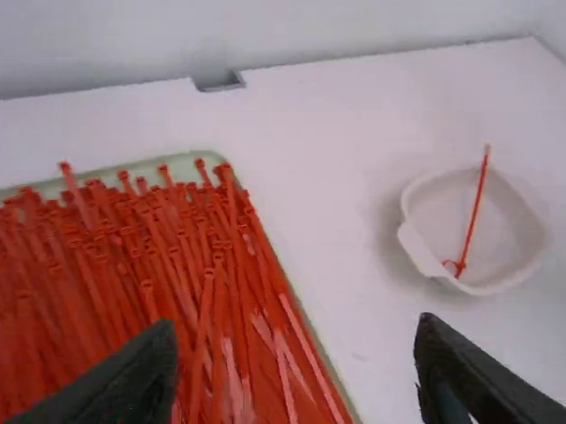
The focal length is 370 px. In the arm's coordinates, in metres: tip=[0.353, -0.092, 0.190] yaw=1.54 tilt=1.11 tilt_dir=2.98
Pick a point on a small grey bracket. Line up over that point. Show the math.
Small grey bracket: at (218, 82)
Spot straight below the gripper: below the image
Offset right in the image ≈ -0.049 m
Offset up in the image ≈ 0.385 m
Image right, in the arm's axes = (cos(yaw), sin(yaw)) = (cos(1.54), sin(1.54)) = (0.031, 1.000)
Image up, in the arm's axes = (-sin(yaw), cos(yaw)) = (-1.000, 0.031)
Move = offset right × image right + offset up × image up = -0.049 × (0.031, 1.000) + 0.385 × (-1.000, 0.031) = (-0.387, -0.037) m
New position = tip + move = (0.353, -0.092) + (-0.387, -0.037) = (-0.034, -0.129) m
Distance to move = √((-0.387)² + (-0.037)²) = 0.389 m
Lined up before moving (within 0.02 m)? 0.389 ≥ 0.02, so no
